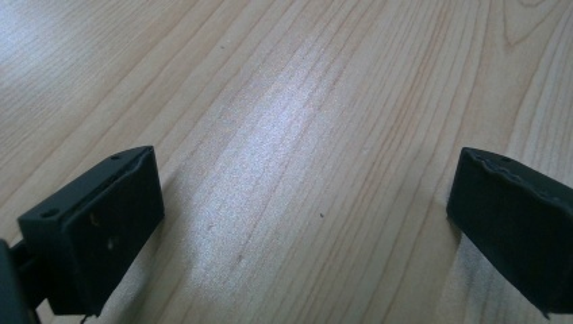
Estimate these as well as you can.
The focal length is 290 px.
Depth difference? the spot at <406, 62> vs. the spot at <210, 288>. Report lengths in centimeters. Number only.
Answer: 3.4
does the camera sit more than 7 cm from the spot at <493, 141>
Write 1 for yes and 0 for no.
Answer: 1
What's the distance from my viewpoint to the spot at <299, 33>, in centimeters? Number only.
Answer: 12.5
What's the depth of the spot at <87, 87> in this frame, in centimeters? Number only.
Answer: 11.2
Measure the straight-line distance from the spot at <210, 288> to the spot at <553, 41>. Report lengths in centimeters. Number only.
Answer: 16.9
